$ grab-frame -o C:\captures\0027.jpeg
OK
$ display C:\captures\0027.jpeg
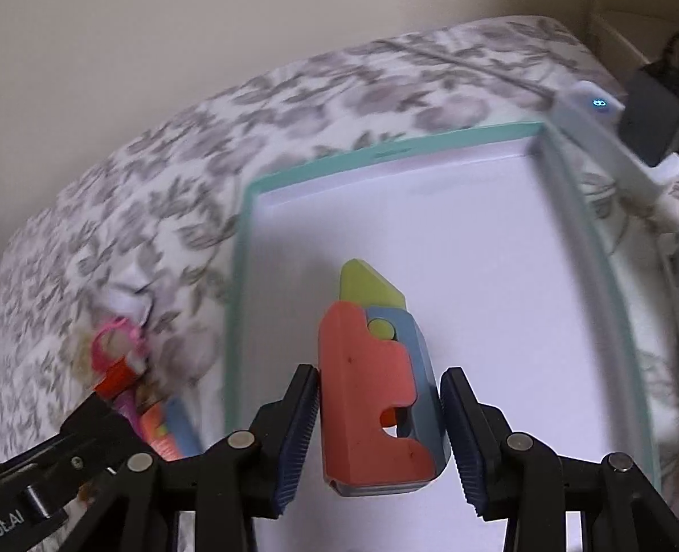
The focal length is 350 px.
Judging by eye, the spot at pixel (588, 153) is 21.1 cm from the camera.
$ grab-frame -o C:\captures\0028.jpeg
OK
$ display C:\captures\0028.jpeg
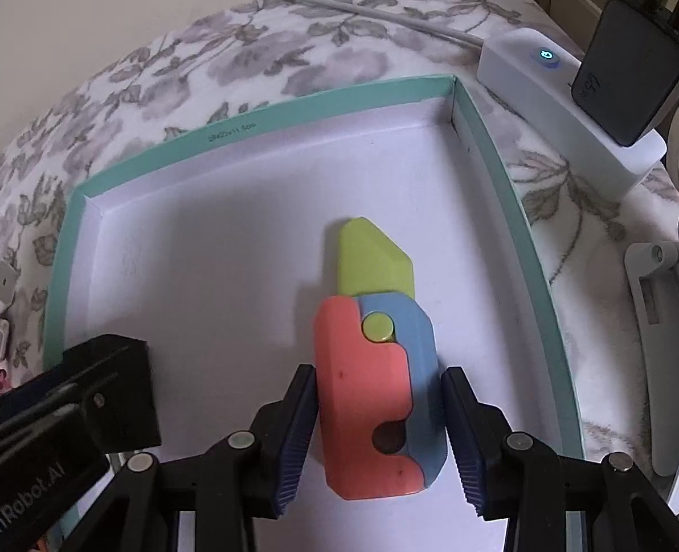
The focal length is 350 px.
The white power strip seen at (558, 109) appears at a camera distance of 13.5 cm.
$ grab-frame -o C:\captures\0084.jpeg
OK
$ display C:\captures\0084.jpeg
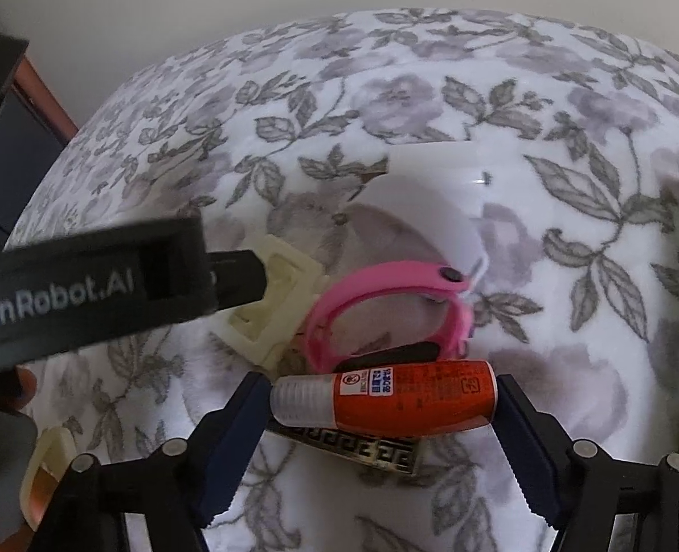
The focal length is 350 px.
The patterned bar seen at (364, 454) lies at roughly 11.5 cm from the camera.
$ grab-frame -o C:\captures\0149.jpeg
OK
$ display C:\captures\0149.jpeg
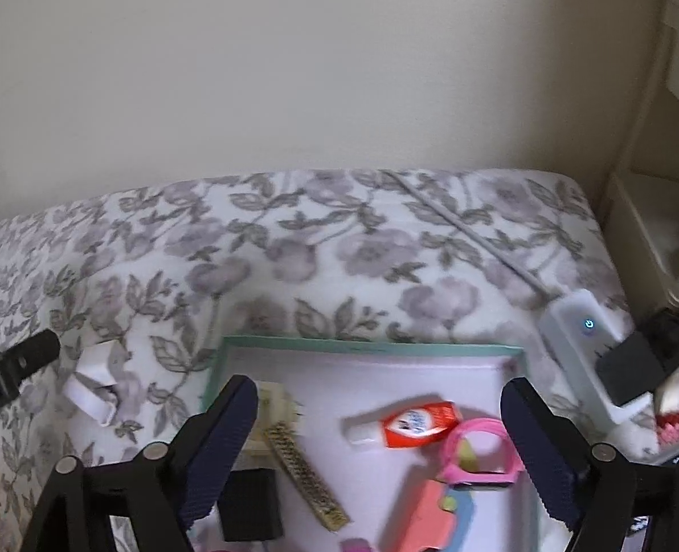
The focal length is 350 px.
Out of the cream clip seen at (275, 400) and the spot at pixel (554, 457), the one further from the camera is the cream clip seen at (275, 400).
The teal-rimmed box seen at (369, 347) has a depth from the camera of 24.6 cm.
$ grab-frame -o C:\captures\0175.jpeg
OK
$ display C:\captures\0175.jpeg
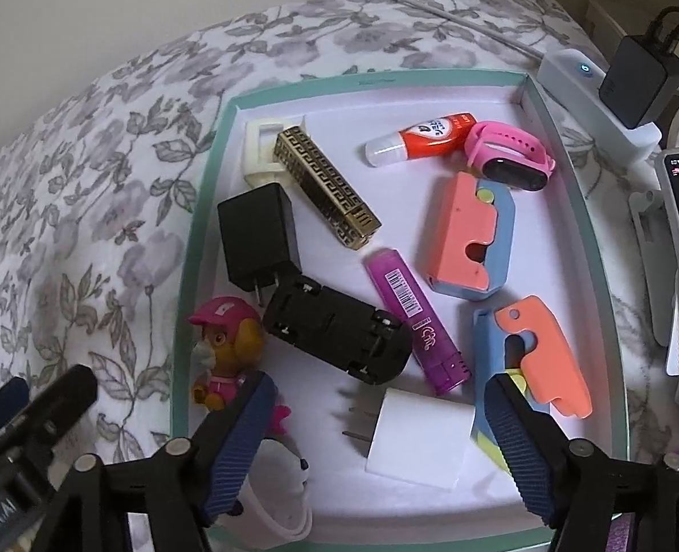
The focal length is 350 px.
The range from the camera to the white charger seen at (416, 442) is 13.7 cm.
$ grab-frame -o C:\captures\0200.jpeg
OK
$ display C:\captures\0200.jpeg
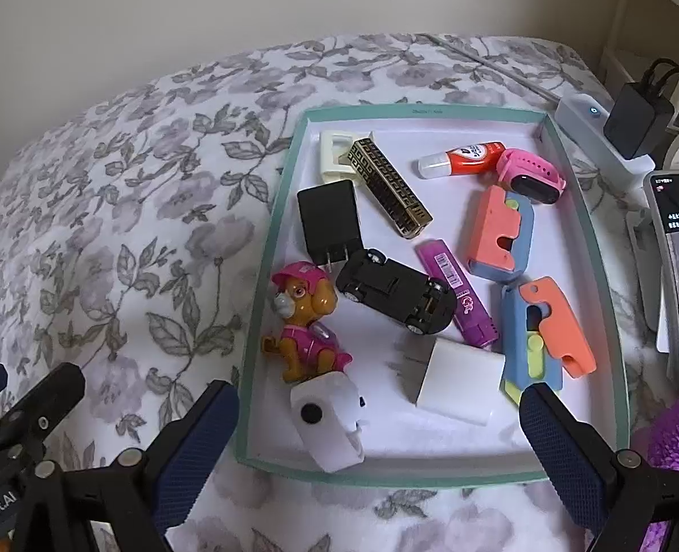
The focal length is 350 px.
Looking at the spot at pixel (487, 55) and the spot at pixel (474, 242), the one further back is the spot at pixel (487, 55).
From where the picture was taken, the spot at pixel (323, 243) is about 23.1 cm away.
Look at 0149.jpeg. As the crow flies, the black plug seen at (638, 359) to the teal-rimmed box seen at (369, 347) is 18.5 cm.
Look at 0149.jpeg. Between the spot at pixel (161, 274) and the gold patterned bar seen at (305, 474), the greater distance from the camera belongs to the spot at pixel (161, 274).
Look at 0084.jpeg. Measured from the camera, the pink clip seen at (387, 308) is 15.4 cm away.
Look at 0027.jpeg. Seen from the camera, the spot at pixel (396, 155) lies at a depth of 24.0 cm.
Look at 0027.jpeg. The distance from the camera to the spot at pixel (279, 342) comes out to 22.7 cm.
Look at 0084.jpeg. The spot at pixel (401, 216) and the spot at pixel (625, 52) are 29.7 cm apart.
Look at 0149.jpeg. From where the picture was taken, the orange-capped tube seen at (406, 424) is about 21.0 cm away.
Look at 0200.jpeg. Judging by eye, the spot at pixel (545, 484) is 15.7 cm from the camera.
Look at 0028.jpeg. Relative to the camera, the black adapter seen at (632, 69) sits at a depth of 8.4 cm.
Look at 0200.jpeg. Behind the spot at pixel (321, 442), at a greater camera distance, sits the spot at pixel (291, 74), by 24.9 cm.
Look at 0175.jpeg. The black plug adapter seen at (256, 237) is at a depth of 18.8 cm.
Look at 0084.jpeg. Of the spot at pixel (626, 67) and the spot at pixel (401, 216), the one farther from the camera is the spot at pixel (626, 67).
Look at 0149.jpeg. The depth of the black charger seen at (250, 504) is 18.4 cm.
